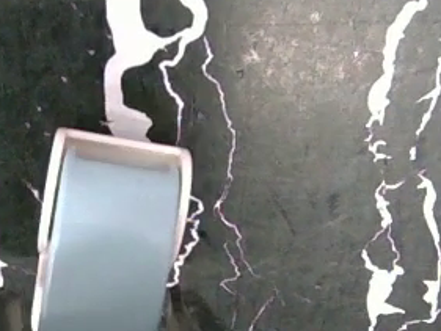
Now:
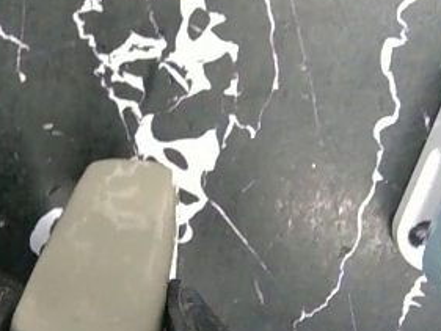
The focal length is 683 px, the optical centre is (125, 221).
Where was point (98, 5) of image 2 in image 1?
out of view
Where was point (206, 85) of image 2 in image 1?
out of view
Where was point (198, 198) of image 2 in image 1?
out of view
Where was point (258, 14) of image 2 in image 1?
out of view
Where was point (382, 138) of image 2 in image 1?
out of view
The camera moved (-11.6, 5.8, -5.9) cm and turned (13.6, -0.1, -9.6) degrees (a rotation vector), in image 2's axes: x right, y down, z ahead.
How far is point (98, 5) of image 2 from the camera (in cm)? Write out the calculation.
Same point in image 1: out of view, so can't triangulate
Depth by eye ≈ 21.0 cm
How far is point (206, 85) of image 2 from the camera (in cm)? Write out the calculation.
Same point in image 1: out of view, so can't triangulate
Depth by eye ≈ 21.5 cm
